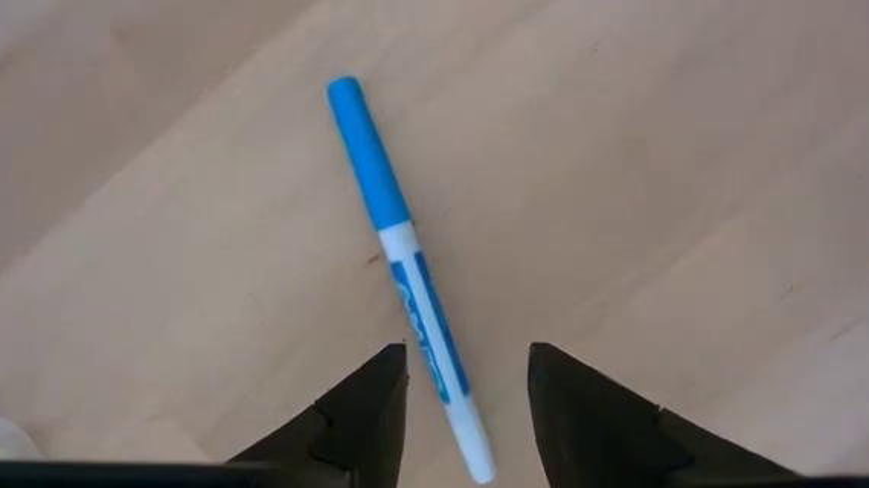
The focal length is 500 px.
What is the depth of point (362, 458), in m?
0.070
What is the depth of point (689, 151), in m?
0.165
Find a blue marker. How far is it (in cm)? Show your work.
Pixel: (363, 144)
Edge pixels: (337, 79), (491, 479)
Size in pixels = sqrt((491 - 337)**2 + (479 - 79)**2) = 429 px
Actual size ~ 14.1 cm
Distance = focal length * actual size / size in pixels = 500 * 14.1 / 429 = 16.4 cm
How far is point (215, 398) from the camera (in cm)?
16.7
